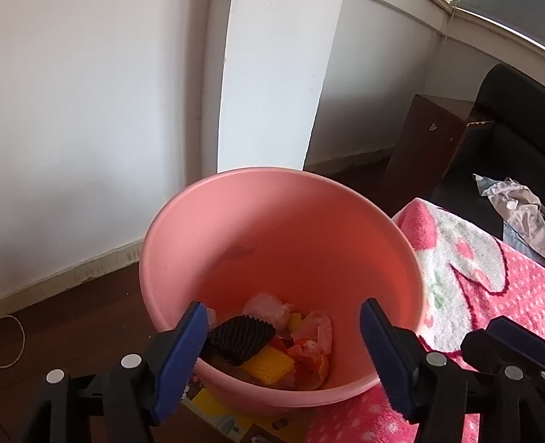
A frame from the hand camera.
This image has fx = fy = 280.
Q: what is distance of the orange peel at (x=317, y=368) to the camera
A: Roughly 30.5cm from the viewpoint.
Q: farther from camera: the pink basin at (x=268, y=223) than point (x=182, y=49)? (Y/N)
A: N
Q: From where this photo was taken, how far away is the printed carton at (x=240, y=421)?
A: The depth is 30.2cm.
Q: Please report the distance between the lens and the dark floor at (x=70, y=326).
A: Approximately 60.4cm.
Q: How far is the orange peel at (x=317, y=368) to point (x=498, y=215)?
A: My estimate is 70.3cm.
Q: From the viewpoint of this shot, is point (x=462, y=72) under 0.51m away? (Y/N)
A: N
